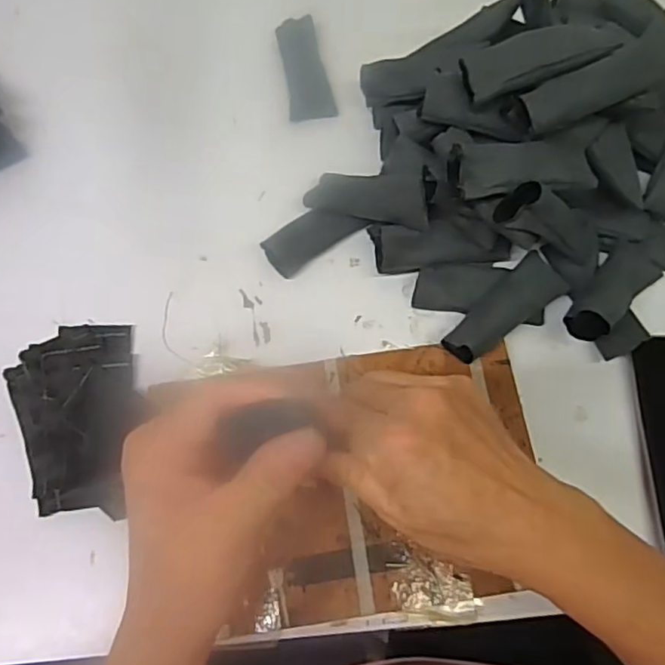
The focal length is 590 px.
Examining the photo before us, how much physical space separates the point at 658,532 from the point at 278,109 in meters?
0.458

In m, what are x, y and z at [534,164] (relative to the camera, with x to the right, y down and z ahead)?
(0.137, -0.114, 0.399)

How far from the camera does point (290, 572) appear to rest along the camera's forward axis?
1.312 feet

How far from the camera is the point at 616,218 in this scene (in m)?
0.466

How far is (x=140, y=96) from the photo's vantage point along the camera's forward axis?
54.7cm

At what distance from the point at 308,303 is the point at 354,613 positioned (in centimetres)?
22.9

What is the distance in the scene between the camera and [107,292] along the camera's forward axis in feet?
1.580

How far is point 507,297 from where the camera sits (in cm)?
44.3

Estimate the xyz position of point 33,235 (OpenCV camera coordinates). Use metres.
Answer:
(-0.259, -0.084, 0.504)

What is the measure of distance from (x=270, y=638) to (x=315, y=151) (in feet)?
1.281

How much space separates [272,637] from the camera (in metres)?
0.391

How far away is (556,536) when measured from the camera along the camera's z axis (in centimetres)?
24.1

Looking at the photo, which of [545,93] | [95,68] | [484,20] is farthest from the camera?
[95,68]

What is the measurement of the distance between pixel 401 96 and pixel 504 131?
111mm

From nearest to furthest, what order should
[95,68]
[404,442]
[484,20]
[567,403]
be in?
[404,442]
[567,403]
[484,20]
[95,68]

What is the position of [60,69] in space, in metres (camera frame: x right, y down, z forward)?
(-0.263, -0.254, 0.558)

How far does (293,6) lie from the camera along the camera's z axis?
57.0 cm

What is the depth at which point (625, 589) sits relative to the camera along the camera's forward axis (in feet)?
0.791

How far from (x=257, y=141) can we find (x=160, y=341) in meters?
0.203

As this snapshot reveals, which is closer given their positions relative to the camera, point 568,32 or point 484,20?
point 568,32

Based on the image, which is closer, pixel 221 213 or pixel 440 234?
pixel 440 234

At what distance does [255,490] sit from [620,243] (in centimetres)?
38.5
